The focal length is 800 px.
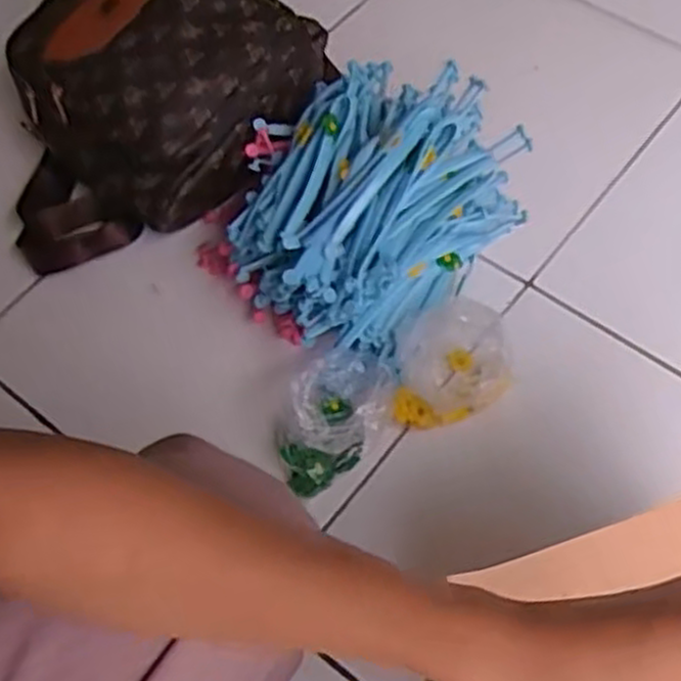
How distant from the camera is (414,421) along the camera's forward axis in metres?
0.708

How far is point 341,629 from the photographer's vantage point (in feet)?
0.885

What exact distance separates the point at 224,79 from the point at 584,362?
431mm

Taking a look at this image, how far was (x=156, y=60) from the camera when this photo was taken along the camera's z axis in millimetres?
762

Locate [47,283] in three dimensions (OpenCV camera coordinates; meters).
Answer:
(-0.285, -0.053, 0.805)

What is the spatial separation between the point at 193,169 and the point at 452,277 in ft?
0.845

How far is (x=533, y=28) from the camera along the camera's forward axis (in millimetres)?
945

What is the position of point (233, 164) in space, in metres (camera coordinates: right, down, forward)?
(-0.102, -0.170, 0.798)

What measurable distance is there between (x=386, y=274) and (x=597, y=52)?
437 mm

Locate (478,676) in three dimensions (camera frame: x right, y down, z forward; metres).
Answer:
(0.045, 0.108, 0.249)

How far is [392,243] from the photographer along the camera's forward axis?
68.8 cm

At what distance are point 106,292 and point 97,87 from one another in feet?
0.623

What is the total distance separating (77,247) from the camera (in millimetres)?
782

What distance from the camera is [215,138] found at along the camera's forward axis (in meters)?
0.762

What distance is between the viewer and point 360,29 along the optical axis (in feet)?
3.393

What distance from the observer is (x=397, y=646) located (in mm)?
259
